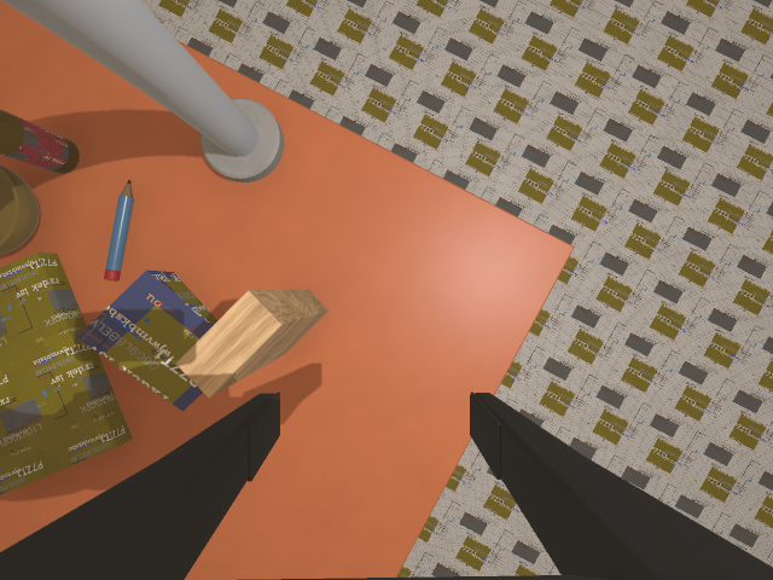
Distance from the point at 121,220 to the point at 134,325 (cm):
12.4
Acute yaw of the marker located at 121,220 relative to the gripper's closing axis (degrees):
79
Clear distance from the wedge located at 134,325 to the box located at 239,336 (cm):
3.0
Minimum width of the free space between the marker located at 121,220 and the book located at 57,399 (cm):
4.8
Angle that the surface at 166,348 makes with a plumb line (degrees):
68
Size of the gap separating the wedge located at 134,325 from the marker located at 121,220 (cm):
3.5
